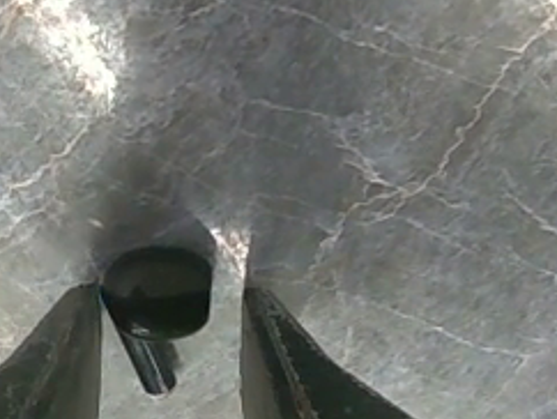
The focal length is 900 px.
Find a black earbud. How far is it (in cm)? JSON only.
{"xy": [157, 291], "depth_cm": 14.7}
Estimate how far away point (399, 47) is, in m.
0.128
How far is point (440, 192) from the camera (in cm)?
13.8
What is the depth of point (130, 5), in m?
0.129
